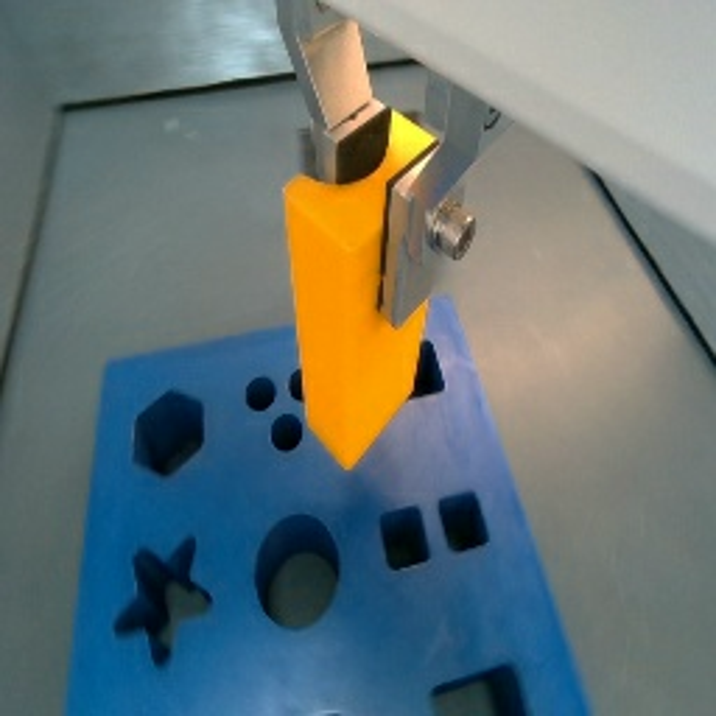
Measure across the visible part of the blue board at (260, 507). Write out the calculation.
Actual size ≈ 22.8 cm
Edges: (90, 507), (518, 507)
Size in the image = 518 − 90 = 428 px
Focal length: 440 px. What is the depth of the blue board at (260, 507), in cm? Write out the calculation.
Distance from the camera = focal length × actual size ÷ size in the image = 440 × 22.8 ÷ 428 = 23.4 cm
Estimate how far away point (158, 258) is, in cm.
38.0
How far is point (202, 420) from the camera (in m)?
0.274
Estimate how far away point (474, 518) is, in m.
0.245
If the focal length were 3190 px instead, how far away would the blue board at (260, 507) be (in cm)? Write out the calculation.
Distance from the camera = focal length × actual size ÷ size in the image = 3190 × 22.8 ÷ 428 = 169.9 cm
